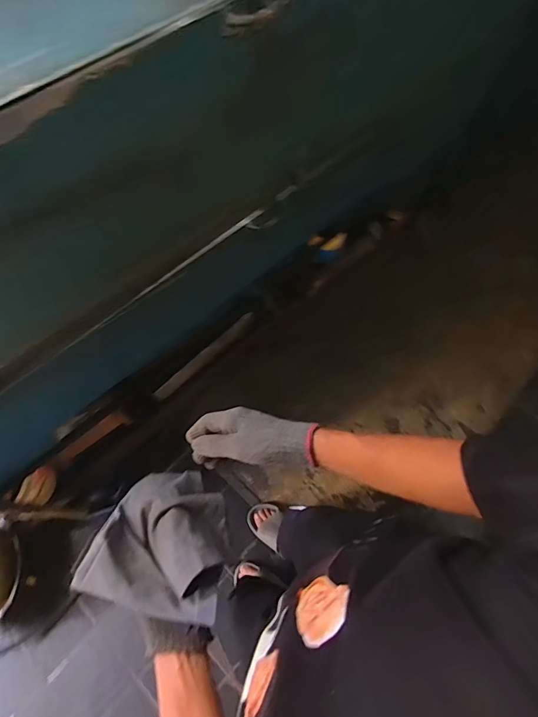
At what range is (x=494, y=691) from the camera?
0.182m

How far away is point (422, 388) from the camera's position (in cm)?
153.8

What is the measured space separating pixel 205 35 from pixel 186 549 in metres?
0.737

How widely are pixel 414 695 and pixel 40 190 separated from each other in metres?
0.798

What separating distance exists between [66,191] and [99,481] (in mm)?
1010

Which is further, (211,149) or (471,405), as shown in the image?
(471,405)

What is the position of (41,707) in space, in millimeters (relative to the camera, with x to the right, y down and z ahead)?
(-710, 1090, 1192)

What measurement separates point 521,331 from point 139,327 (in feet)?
4.527

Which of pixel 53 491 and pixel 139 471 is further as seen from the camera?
pixel 139 471

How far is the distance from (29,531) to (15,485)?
38.3 centimetres

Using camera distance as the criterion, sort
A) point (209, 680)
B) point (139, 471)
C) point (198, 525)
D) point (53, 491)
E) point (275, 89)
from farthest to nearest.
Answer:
point (139, 471), point (53, 491), point (275, 89), point (198, 525), point (209, 680)

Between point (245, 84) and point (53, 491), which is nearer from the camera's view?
point (245, 84)

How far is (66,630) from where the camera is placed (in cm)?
129.9

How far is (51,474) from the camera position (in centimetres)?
122.3

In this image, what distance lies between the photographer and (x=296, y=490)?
140.7 centimetres

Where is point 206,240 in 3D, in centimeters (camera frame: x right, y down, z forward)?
(-12.3, -23.2, 75.2)

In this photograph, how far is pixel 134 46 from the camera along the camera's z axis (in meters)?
0.426

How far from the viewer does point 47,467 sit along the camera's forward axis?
3.955 feet

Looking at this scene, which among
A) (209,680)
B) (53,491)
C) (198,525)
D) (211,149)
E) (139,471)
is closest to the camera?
(209,680)

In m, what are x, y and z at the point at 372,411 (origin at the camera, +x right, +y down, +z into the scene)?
(0.405, 0.205, 1.488)

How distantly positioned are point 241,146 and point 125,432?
101.1 cm

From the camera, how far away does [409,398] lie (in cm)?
154.9

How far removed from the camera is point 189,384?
1446 millimetres
